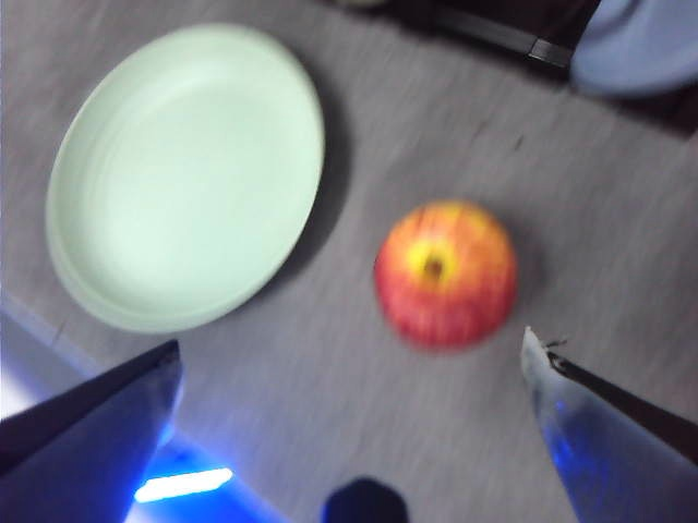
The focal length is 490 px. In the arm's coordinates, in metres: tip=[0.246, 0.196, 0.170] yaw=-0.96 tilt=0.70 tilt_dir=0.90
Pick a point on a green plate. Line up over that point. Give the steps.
Green plate: at (182, 187)
Spot straight below the gripper: (417, 383)
Offset right in the image ≈ -0.161 m
Offset up in the image ≈ 0.134 m
Image right, in the arm's axes = (cos(yaw), sin(yaw)) = (cos(-0.96), sin(-0.96)) = (0.574, -0.819)
Image up, in the arm's axes = (-sin(yaw), cos(yaw)) = (0.819, 0.574)
Move = offset right × image right + offset up × image up = -0.161 × (0.574, -0.819) + 0.134 × (0.819, 0.574) = (0.017, 0.209) m
New position = tip + move = (0.246, 0.196) + (0.017, 0.209) = (0.263, 0.405) m
Distance to move = √(0.017² + 0.209²) = 0.210 m
Lined up to begin with (within 0.02 m)? 0.210 ≥ 0.02, so no
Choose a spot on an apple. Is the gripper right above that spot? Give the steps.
Apple: at (444, 271)
Spot straight below the gripper: (417, 383)
Offset right in the image ≈ 0.020 m
Offset up in the image ≈ 0.047 m
Image right, in the arm's axes = (cos(yaw), sin(yaw)) = (cos(-0.96), sin(-0.96)) = (0.574, -0.819)
Image up, in the arm's axes = (-sin(yaw), cos(yaw)) = (0.819, 0.574)
Move = offset right × image right + offset up × image up = 0.020 × (0.574, -0.819) + 0.047 × (0.819, 0.574) = (0.050, 0.011) m
New position = tip + move = (0.246, 0.196) + (0.050, 0.011) = (0.296, 0.207) m
Distance to move = √(0.050² + 0.011²) = 0.051 m
Lined up (within 0.02 m)? 0.051 ≥ 0.02, so no
